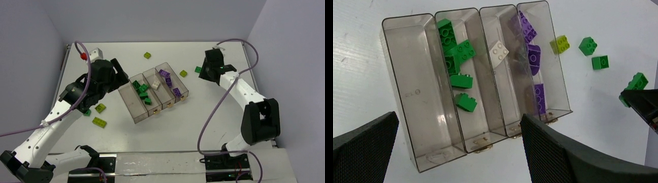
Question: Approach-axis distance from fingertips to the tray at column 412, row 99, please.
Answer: The tray at column 412, row 99: 15.4 cm.

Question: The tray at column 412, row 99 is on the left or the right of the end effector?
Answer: I'm going with left.

